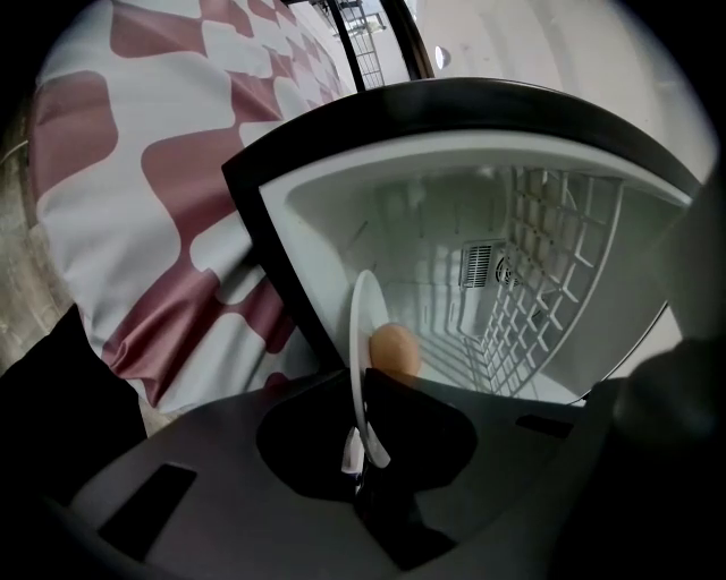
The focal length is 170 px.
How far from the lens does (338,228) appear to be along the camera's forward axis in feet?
0.435

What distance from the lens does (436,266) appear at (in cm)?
29.2

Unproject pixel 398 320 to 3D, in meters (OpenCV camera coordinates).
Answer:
(0.081, 0.071, 0.379)

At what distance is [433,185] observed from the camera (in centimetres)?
21.6

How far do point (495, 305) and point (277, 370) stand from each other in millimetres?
334

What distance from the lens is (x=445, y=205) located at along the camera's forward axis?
0.753 feet

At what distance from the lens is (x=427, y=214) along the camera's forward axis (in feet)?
0.798

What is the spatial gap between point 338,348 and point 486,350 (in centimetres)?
31.7

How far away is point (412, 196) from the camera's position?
0.232 m

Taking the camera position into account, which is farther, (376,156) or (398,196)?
(398,196)

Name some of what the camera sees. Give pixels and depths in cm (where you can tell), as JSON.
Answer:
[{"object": "fridge", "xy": [420, 225], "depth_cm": 25.6}, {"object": "plate", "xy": [364, 322]}]

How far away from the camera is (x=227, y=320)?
0.296ft

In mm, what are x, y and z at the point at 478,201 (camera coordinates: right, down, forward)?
(174, -132, 214)

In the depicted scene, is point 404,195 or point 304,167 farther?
point 404,195

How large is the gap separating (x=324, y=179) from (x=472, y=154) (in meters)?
0.063

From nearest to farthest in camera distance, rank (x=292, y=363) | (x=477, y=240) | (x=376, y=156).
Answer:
(x=376, y=156)
(x=292, y=363)
(x=477, y=240)

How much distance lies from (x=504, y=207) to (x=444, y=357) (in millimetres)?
305

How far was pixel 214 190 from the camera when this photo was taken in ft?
0.268
